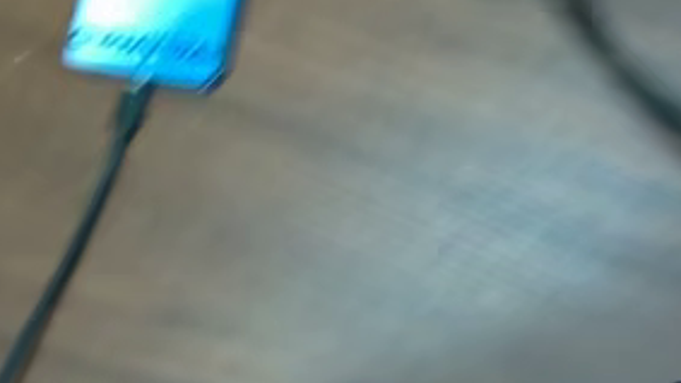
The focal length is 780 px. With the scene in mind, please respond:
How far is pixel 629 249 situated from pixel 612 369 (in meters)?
0.043

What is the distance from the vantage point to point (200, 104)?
328 mm

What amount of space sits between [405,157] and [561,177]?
58 mm

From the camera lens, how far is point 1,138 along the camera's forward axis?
1.128ft

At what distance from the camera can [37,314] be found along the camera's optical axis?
0.328m

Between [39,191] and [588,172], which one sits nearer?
[588,172]

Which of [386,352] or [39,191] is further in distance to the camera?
[39,191]

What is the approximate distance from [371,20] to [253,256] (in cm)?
10.7

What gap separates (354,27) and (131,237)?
0.128 meters

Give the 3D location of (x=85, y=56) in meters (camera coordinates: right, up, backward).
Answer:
(-0.112, 0.059, -0.333)

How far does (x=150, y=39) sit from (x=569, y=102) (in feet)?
0.565

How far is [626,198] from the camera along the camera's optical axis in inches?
11.53

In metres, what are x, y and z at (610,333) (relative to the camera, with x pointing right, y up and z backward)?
(0.094, -0.050, -0.288)

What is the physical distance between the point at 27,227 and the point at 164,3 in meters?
0.115

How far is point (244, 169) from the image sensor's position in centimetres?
32.1

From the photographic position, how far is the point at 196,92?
32.9cm

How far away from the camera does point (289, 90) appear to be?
1.055ft

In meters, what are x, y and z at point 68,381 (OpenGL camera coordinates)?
(-0.113, -0.079, -0.322)

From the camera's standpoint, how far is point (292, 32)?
325 mm

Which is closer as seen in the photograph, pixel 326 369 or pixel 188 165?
pixel 326 369

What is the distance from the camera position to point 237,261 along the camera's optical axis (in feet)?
1.037
